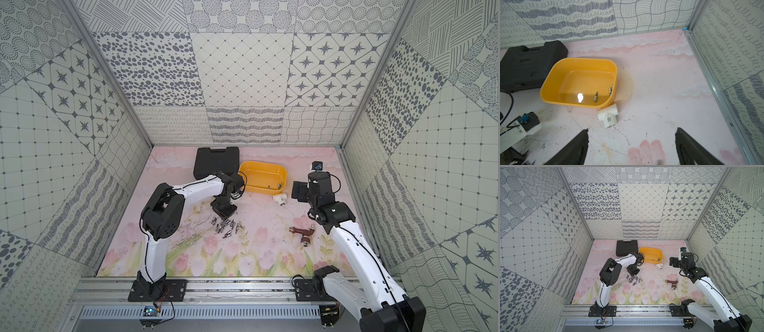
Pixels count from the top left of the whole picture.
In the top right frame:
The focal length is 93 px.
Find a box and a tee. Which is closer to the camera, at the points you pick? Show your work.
Box: pixel (579, 79), depth ≈ 37.8 cm
Tee: pixel (608, 115), depth ≈ 27.7 cm
Compare the depths: 27.7 < 37.8
Answer: tee
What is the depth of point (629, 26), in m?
0.48
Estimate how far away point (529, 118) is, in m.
0.25
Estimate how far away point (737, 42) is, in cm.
30.2
